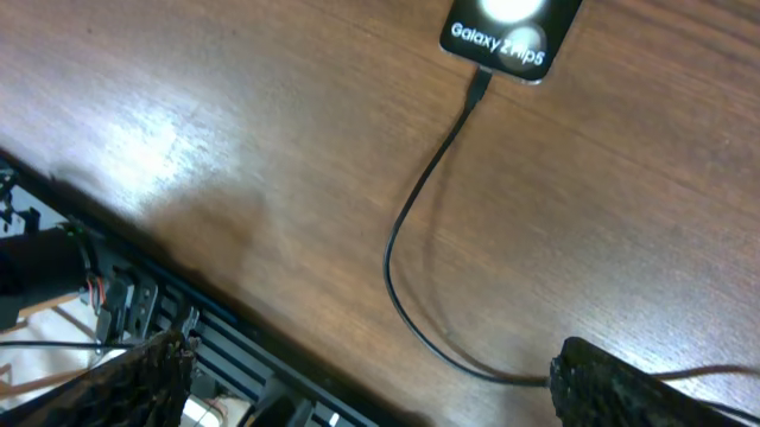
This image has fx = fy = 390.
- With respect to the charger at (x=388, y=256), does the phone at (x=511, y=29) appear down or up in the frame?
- Up.
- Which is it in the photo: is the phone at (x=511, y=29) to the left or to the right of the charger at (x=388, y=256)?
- Right.
